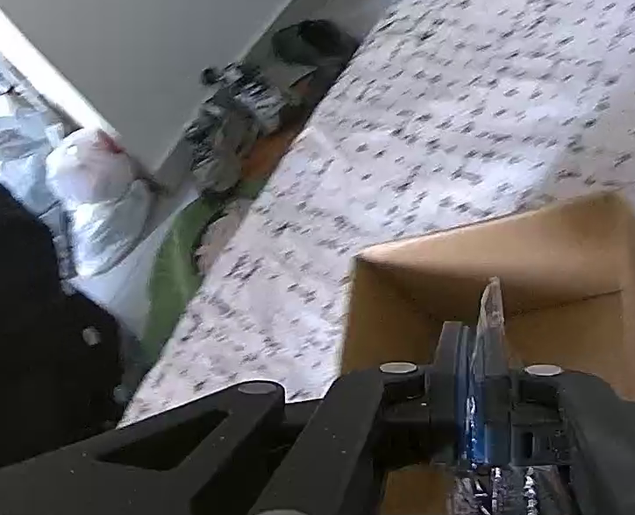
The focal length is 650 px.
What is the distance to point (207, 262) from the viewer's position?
1.361 metres

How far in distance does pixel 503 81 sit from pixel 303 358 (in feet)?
0.901

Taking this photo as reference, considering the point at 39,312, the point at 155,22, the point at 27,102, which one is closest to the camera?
the point at 39,312

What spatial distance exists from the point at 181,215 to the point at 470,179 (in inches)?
44.41

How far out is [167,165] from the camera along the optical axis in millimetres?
1551

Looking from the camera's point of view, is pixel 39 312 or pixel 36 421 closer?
pixel 36 421

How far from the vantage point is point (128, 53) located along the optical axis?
56.56 inches

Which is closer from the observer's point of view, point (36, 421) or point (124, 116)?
point (36, 421)

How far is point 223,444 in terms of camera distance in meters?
0.080

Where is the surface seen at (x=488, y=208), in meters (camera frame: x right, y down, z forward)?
(0.121, -0.034, 0.452)

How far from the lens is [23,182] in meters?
1.516

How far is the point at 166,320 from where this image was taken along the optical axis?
1.371 metres

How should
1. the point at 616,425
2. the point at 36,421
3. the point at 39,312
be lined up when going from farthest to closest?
1. the point at 39,312
2. the point at 36,421
3. the point at 616,425

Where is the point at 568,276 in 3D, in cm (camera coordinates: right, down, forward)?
(13.8, 1.2, 34.4)

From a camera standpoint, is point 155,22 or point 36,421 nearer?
point 36,421

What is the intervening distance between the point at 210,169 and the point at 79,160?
1.062 ft

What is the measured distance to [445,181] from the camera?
19.33 inches

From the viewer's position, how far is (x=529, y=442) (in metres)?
0.099

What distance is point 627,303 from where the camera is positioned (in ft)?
0.828

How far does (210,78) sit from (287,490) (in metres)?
1.587

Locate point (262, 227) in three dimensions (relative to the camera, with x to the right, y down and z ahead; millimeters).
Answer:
(-48, -25, 569)

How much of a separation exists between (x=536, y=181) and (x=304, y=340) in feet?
0.679

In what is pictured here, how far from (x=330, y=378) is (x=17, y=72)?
1.407 meters
